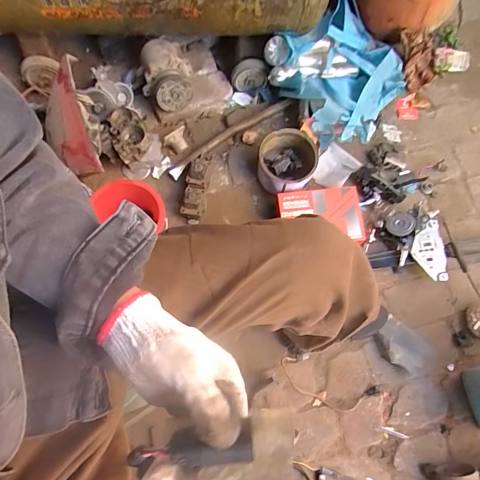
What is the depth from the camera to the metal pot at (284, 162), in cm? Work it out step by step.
Edge pixels: (287, 128), (287, 191)
True size across the view: about 16.6 cm
Apparent size = 191 - 128 = 63 px
Focal length: about 360 px
Distance = focal length * true size / apparent size = 360 * 16.6 / 63 = 94.9 cm
